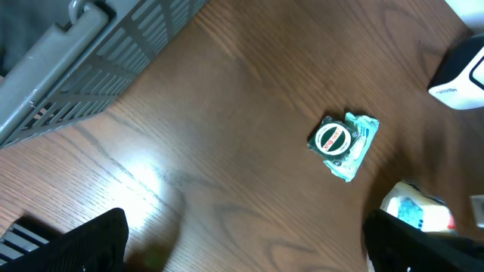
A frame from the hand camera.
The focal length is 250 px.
What is the distance between the camera and the teal packet at (x=360, y=125)? Reply in plain English.
The teal packet at (x=360, y=125) appears at a camera distance of 42.2 cm.
am i left of the teal packet at (x=360, y=125)
(Y/N)
Y
